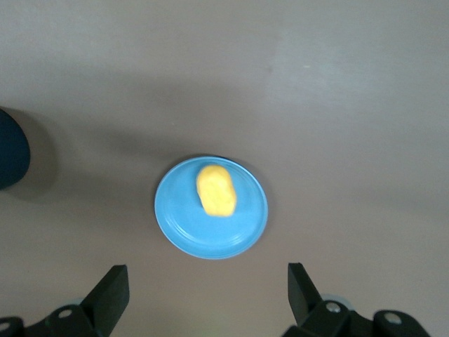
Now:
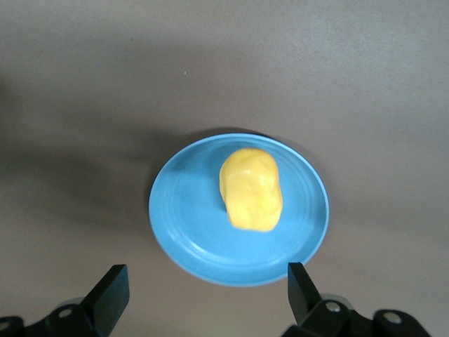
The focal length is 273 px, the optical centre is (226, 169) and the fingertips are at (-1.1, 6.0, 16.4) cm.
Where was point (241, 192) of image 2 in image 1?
[208, 191]
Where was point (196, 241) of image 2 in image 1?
[186, 229]
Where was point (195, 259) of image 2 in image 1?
[186, 242]
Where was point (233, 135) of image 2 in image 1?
[203, 157]
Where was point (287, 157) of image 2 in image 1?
[237, 170]
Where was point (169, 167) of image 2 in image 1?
[166, 180]
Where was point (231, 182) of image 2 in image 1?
[203, 186]
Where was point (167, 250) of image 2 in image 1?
[167, 236]
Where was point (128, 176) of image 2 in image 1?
[140, 187]
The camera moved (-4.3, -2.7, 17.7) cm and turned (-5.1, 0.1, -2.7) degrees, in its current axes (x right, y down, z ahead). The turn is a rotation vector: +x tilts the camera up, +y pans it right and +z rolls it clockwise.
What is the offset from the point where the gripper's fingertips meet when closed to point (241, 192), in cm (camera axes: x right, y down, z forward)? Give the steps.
In image 1: (208, 191)
Lens distortion: small
Without the rotation = (208, 191) rotated by (5.1, -0.1, 2.7) degrees = (207, 166)
Parallax in x = 207 - 241 = -34 px
Pixels from centre = 207 - 226 = -19 px
Depth = (focal length * move right - pixels from centre * move ahead) / parallax = (273 * (-4.3) - (-19) * 17.7) / (-34) = (-1173.9 - (-336.3)) / (-34) = -837.6 / (-34) = 24.6 cm
Right of the camera = (x - centre x) * depth / focal length = (241 - 226) * 24.6 / 273 = 1.4 cm
Down from the camera = (y - centre y) * depth / focal length = (192 - 169) * 24.6 / 273 = 2.1 cm
Offset = (right, down, depth) - fingertips = (1.4, 2.1, 24.6) - (-1.1, 6.0, 16.4) = (2.5, -3.9, 8.2) cm
Would closing now pinch that exact spot? no
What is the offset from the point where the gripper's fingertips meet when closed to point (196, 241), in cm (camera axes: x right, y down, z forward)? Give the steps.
In image 1: (186, 229)
Lens distortion: small
Without the rotation = (186, 229) rotated by (5.1, -0.1, 2.7) degrees = (184, 202)
Parallax in y = 202 - 241 = -39 px
Pixels from centre = 202 - 169 = 33 px
Depth = (focal length * move down - pixels from centre * move ahead) / parallax = (273 * (-2.7) - 33 * 17.7) / (-39) = (-737.1 - 584.1) / (-39) = -1321.2 / (-39) = 33.9 cm
Right of the camera = (x - centre x) * depth / focal length = (196 - 226) * 33.9 / 273 = -3.7 cm
Down from the camera = (y - centre y) * depth / focal length = (241 - 169) * 33.9 / 273 = 8.9 cm
Offset = (right, down, depth) - fingertips = (-3.7, 8.9, 33.9) - (-1.1, 6.0, 16.4) = (-2.6, 2.9, 17.5) cm
Would closing now pinch that exact spot? no
